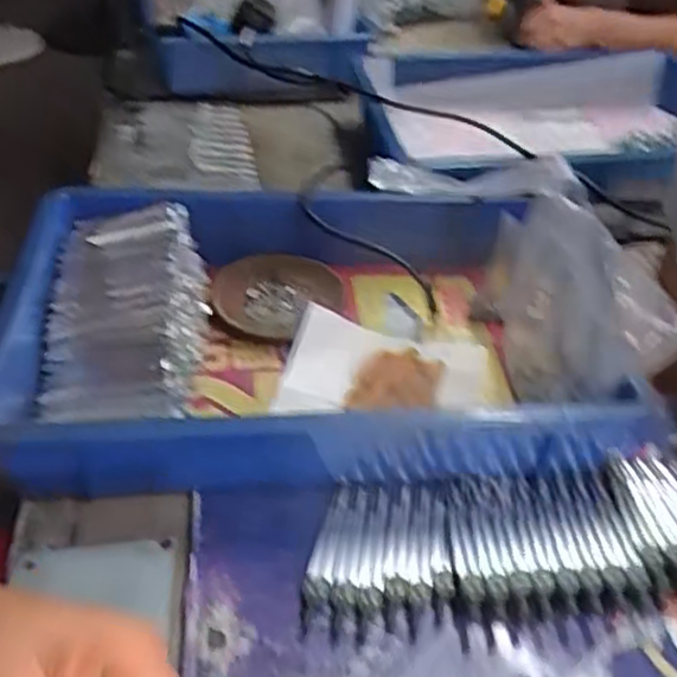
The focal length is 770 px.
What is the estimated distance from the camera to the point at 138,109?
916 millimetres

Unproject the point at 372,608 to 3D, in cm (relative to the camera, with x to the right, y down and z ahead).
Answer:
(2.0, 16.0, 44.7)

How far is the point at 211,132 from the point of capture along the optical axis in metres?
0.90

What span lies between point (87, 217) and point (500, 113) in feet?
1.76

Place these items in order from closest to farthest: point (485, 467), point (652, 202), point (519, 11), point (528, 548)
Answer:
point (528, 548) < point (485, 467) < point (652, 202) < point (519, 11)

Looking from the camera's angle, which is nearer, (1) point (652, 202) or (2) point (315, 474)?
(2) point (315, 474)

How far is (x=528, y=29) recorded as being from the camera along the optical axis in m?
1.06

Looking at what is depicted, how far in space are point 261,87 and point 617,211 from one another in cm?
41.3

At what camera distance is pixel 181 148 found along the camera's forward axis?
872 mm

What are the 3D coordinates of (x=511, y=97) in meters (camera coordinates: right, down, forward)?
(0.213, -0.295, 0.935)

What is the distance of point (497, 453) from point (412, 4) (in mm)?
861

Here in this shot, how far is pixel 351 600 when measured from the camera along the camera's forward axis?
450mm

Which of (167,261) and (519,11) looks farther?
(519,11)

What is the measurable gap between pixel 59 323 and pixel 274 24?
1.718ft

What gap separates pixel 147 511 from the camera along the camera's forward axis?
1.650 ft

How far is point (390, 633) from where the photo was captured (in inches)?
17.25

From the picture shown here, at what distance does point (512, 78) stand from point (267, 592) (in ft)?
2.29

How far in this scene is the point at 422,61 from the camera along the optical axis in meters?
0.96

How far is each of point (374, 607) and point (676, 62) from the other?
0.75 metres

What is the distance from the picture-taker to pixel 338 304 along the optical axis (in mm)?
648

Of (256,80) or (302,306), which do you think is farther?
(256,80)

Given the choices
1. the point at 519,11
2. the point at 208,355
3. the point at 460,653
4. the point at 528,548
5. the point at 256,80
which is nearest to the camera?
the point at 460,653

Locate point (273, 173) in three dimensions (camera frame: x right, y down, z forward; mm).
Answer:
(-73, -187, 886)
